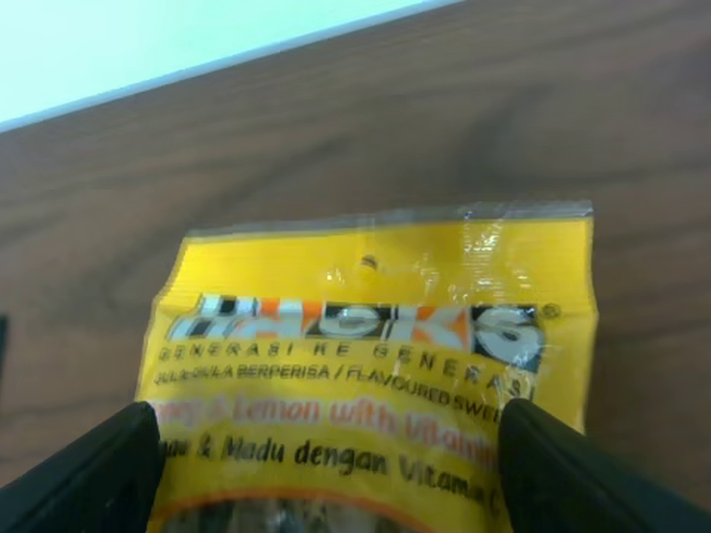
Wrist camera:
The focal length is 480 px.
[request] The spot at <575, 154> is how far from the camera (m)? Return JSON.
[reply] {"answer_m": 0.159}
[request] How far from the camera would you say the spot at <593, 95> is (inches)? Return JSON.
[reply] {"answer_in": 6.7}
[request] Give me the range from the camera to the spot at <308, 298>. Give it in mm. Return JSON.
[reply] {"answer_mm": 118}
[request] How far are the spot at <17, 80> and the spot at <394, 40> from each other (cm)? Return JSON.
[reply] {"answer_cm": 17.9}
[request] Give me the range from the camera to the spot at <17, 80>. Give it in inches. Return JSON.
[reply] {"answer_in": 8.6}
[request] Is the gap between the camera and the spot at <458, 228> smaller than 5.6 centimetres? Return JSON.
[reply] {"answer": false}
